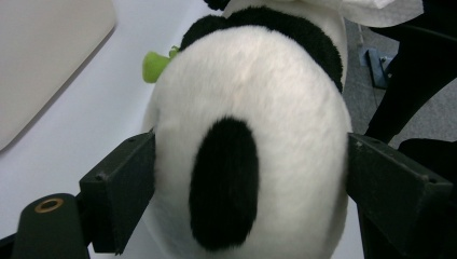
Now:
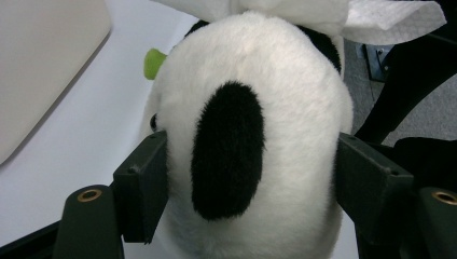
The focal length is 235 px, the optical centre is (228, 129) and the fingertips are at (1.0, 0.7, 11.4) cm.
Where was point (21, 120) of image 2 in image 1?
[21, 108]
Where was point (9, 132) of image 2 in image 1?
[9, 119]
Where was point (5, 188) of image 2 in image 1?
[5, 175]
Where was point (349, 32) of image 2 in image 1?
[346, 10]
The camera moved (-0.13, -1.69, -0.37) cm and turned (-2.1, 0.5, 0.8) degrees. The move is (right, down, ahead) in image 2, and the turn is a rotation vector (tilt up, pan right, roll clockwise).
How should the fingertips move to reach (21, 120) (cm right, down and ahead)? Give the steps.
Match in image 1: (21, 108)
Lens distortion: small
Corrected for the turn = (21, 108) rotated by (2.1, -0.5, -0.8) degrees = (16, 102)
Shift in y = 102 - 120 = -18 px
Pixels from centre = 102 - 129 = -27 px
Depth = (focal length × move down - pixels from centre × move ahead) / shift = (235 × (-1.69) - (-27) × (-0.37)) / (-18) = (-397.15 - 9.99) / (-18) = -407.14 / (-18) = 22.6 cm
Right of the camera ≈ -20.2 cm
Down from the camera ≈ -0.9 cm
From the fingertips = (right, down, depth) - fingertips = (-20.2, -0.9, 22.6) - (1.0, 0.7, 11.4) = (-21.2, -1.6, 11.2) cm
Between the fingers? no
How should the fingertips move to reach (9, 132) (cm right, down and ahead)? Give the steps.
Match in image 1: (9, 119)
Lens distortion: small
Corrected for the turn = (9, 119) rotated by (2.1, -0.5, -0.8) degrees = (5, 113)
Shift in y = 113 - 132 = -19 px
Pixels from centre = 113 - 129 = -16 px
Depth = (focal length × move down - pixels from centre × move ahead) / shift = (235 × (-1.69) - (-16) × (-0.37)) / (-19) = (-397.15 - 5.92) / (-19) = -403.07 / (-19) = 21.2 cm
Right of the camera ≈ -20.0 cm
Down from the camera ≈ 0.2 cm
From the fingertips = (right, down, depth) - fingertips = (-20.0, 0.2, 21.2) - (1.0, 0.7, 11.4) = (-21.0, -0.5, 9.8) cm
Between the fingers? no
